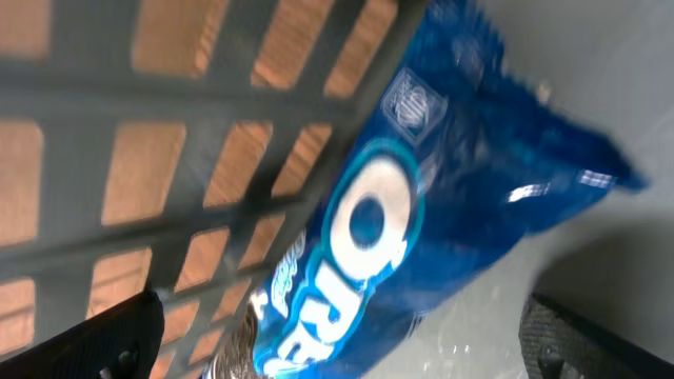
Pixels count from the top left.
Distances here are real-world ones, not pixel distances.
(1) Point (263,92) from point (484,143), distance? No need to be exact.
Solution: 2 inches.
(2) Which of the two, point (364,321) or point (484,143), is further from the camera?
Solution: Point (364,321).
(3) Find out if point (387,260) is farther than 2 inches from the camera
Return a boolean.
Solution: True
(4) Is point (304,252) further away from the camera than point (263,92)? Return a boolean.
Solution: True
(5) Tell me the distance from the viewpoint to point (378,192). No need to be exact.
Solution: 4 inches.
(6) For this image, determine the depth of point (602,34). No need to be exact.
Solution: 3 inches.
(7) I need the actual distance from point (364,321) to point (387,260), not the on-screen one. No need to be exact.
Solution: 1 inch.
